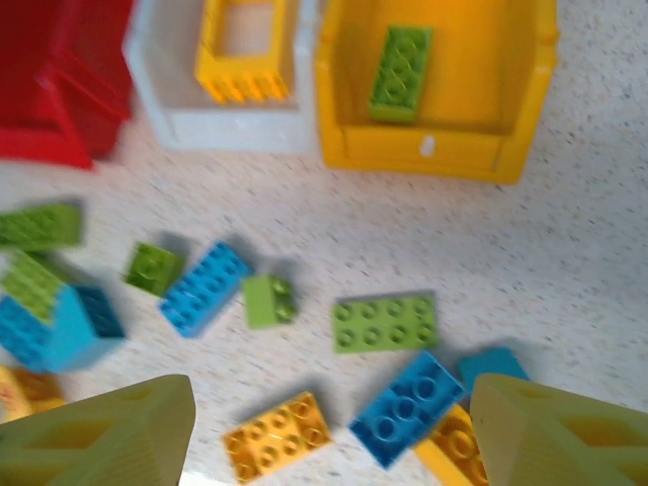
<question>What camera-frame translation would place the orange-yellow brick at (x=276, y=435) exactly where the orange-yellow bin at (x=365, y=152) is (left/right, up/down, forward/back)? (Unit: meters)</question>
<answer>right 0.05 / up 0.17 / forward 0.01</answer>
<question>Which lateral side of the blue brick at (x=405, y=405), as seen in the photo, are the fingertips on?</question>
<answer>left</answer>
<question>What's the sideways direction that gets the gripper in line with the green brick at (x=400, y=69)?</question>
<answer>right</answer>
<question>To decrease the distance from the blue brick at (x=405, y=405), which vertical direction in the image should the gripper take?</question>
<answer>down</answer>
<question>On screen, relative to the orange-yellow brick at (x=276, y=435), is the green brick at (x=400, y=69) up or down?</question>
<answer>up</answer>
